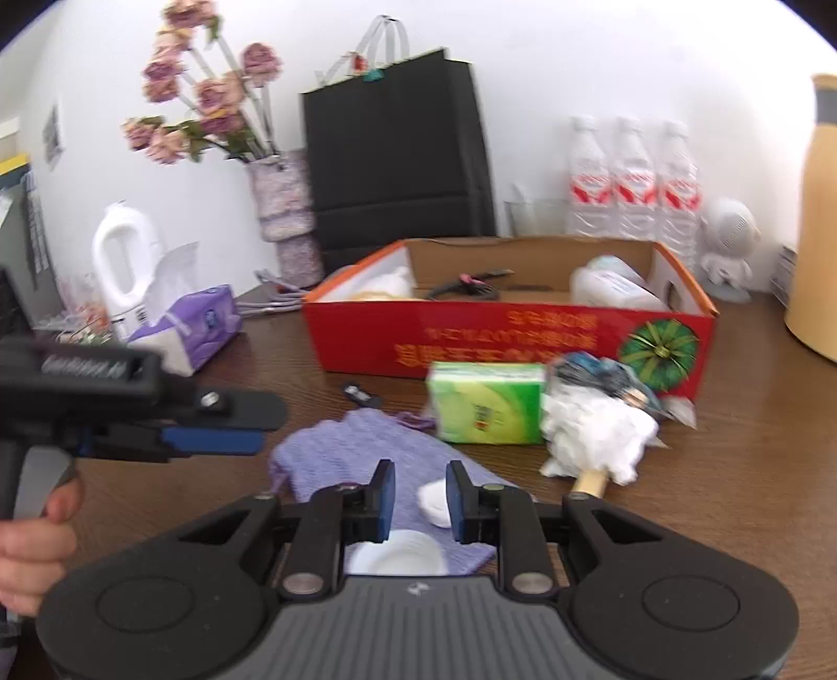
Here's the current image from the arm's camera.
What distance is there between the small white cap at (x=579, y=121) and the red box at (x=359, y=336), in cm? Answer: about 39.8cm
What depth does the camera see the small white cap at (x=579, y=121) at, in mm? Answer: about 390mm
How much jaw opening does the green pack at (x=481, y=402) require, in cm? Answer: about 6.3cm
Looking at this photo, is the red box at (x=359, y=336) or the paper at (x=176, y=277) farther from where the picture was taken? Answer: the paper
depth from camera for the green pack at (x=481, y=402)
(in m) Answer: about 0.221m
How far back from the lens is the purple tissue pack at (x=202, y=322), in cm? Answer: about 40.9cm
